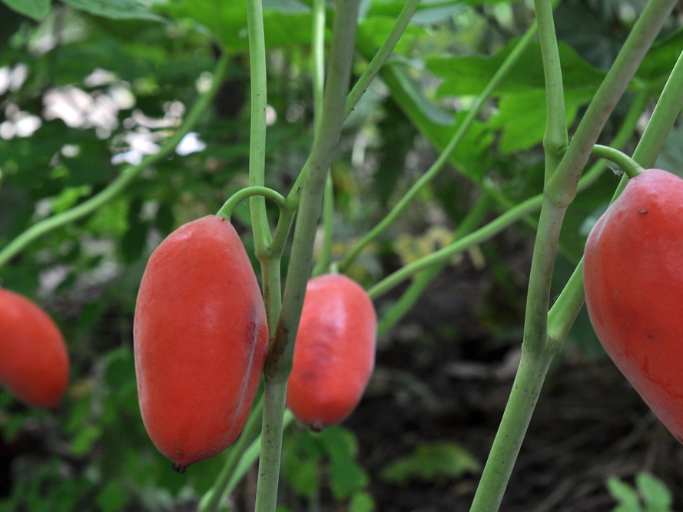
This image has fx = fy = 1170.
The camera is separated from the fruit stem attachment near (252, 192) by 21.8 cm.
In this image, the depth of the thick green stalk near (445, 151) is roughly 32.2 cm.
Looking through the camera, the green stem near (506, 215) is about 31.3 cm away.
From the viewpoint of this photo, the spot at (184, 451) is 21.3 cm away.
